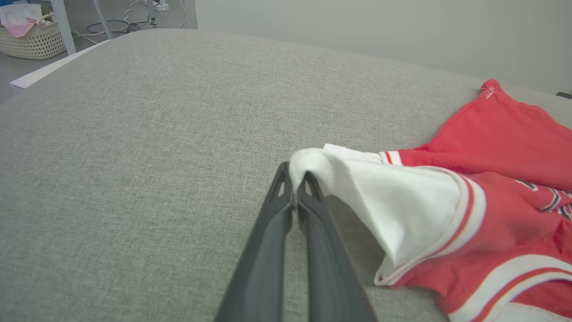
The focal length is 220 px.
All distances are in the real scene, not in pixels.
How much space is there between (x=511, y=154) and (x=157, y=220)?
33.9cm

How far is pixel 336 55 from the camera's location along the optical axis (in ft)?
1.17

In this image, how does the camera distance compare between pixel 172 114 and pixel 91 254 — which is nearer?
pixel 91 254

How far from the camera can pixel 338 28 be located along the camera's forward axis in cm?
58.6

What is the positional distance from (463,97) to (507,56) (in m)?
0.51

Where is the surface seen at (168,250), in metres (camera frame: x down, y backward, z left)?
(0.061, -0.134, 0.074)

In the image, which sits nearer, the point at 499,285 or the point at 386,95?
the point at 499,285

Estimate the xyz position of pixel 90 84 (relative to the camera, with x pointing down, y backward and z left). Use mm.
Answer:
(-78, -236, 221)

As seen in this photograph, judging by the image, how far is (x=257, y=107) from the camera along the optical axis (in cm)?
22.7

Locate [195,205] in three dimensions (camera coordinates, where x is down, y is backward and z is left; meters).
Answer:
(0.037, -0.153, 0.064)

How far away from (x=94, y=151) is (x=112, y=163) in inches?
0.91

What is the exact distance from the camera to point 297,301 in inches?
4.96

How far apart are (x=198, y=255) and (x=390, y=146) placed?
0.612ft

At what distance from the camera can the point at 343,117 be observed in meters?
0.23

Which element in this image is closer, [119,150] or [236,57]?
[119,150]

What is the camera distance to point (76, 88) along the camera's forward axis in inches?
9.06

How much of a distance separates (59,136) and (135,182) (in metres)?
0.09

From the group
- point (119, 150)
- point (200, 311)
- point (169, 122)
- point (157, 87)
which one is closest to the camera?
point (200, 311)

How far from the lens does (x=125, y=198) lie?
0.15 metres

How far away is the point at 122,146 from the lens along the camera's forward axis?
17.9 cm

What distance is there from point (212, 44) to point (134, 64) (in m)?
0.12

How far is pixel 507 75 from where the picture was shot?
0.62m

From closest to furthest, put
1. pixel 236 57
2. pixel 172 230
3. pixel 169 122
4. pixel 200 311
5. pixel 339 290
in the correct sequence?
pixel 339 290
pixel 200 311
pixel 172 230
pixel 169 122
pixel 236 57
